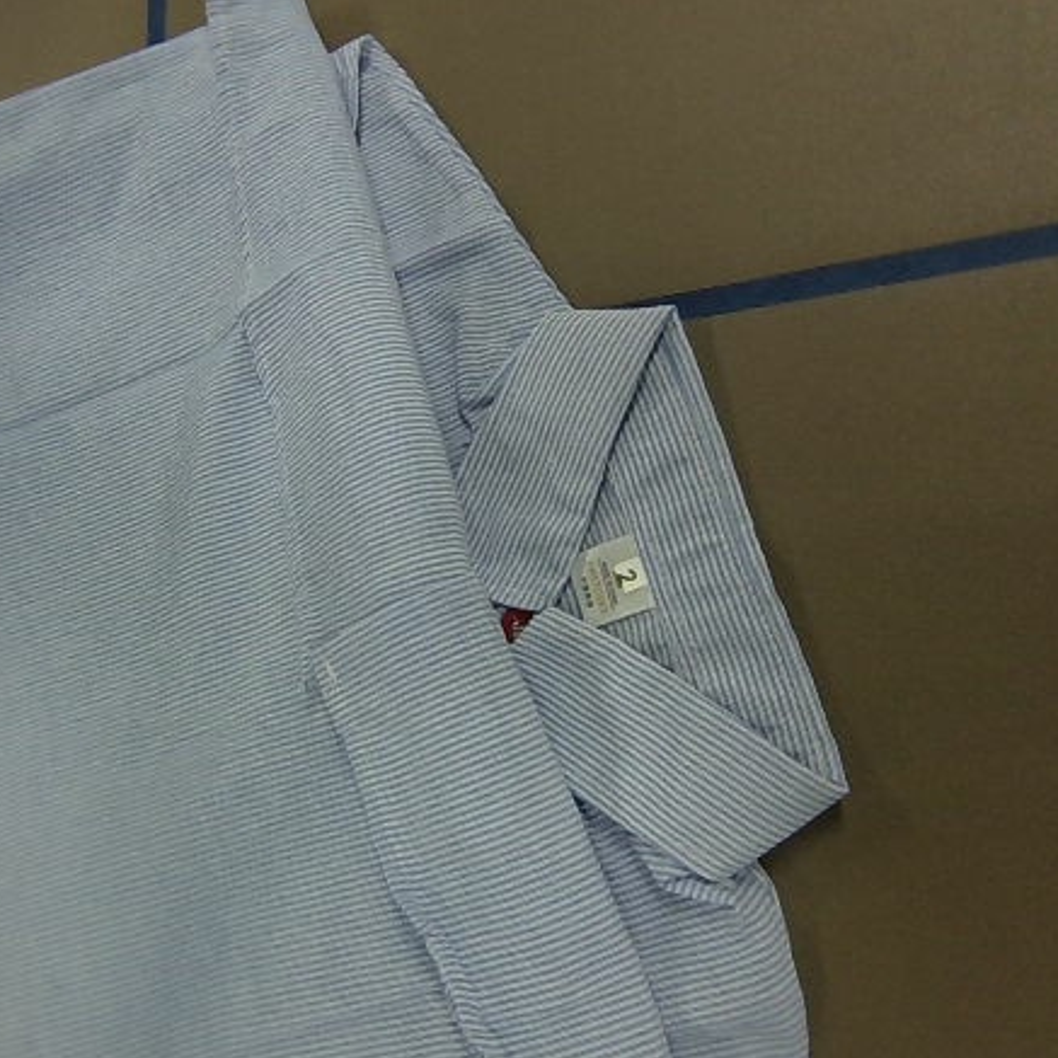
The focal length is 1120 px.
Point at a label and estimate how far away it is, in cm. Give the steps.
Position in the image: (611, 582)
Edge pixels: (599, 546), (622, 615)
Size in pixels = √((622 - 599)² + (615 - 546)²) = 73 px
True size ≈ 2.3 cm
Distance from the camera = focal length · true size / size in pixels = 1120 · 2.3 / 73 = 35.3 cm
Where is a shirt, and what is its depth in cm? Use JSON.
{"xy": [228, 405], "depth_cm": 42.9}
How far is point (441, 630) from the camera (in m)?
0.35
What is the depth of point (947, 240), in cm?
34.3
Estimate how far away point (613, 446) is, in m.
0.37
